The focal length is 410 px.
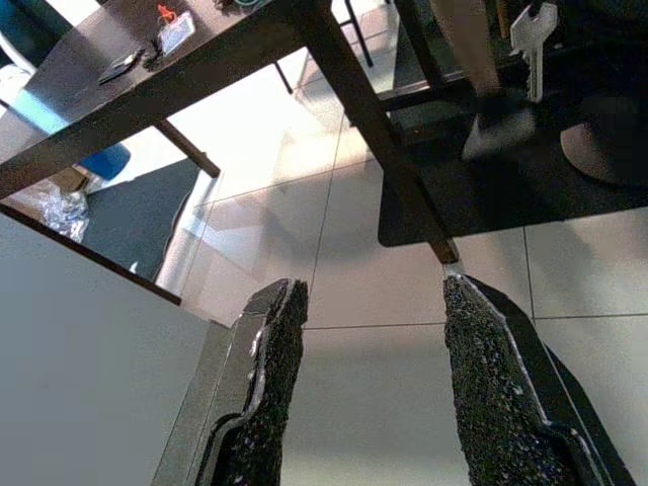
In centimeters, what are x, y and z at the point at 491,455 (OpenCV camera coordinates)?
(3.0, 3.9, 7.4)

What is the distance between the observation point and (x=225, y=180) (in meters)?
1.607

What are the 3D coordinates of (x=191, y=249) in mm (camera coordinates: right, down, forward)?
(-470, 38, 1484)

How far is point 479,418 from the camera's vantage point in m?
0.080

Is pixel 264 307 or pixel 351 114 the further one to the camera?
pixel 351 114

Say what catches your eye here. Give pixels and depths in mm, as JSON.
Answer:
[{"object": "silver key", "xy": [533, 37], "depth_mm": 782}]

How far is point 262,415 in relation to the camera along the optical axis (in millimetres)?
70

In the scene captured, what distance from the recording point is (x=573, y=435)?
0.199 feet

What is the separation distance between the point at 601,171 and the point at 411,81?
2.136 feet

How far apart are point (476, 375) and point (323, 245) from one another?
3.329ft

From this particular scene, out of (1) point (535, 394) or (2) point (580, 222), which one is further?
(2) point (580, 222)

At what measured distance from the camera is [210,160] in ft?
5.507

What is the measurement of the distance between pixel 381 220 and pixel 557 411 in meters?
0.977

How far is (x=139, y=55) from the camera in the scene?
27.37 inches

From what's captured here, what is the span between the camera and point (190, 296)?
1338mm

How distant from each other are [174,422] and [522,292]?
33.79 inches

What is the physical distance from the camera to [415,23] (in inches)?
40.69

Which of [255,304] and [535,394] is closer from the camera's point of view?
[535,394]
